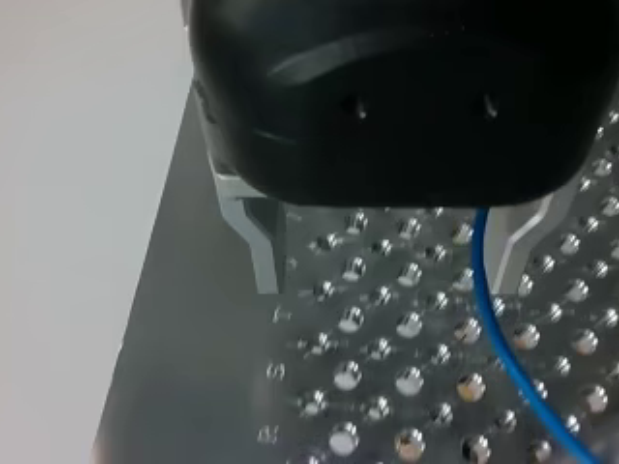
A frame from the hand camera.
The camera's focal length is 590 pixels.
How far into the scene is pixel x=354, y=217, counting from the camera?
That's 220 mm.
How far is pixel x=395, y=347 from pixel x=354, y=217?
About 53 mm, straight-line.
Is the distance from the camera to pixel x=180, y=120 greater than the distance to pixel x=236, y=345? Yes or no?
Yes
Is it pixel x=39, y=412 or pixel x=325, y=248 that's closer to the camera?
Pixel x=39, y=412 is closer to the camera.
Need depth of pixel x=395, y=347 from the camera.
I'd estimate 193 mm.
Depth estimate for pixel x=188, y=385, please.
That's 184 mm.
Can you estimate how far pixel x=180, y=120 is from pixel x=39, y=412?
roughly 123 mm
